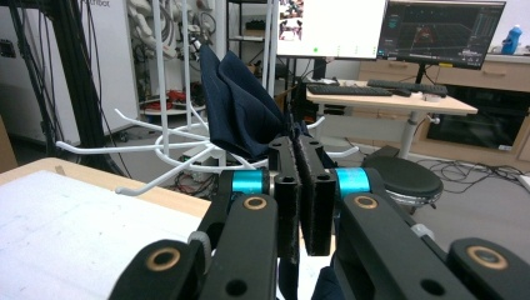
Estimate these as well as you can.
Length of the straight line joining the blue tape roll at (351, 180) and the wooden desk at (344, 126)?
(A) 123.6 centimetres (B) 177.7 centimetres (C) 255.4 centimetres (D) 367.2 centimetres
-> (B)
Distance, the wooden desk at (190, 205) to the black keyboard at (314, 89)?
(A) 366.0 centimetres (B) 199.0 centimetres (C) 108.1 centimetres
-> (C)
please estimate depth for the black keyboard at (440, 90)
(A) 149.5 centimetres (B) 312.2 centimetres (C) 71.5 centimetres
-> (A)
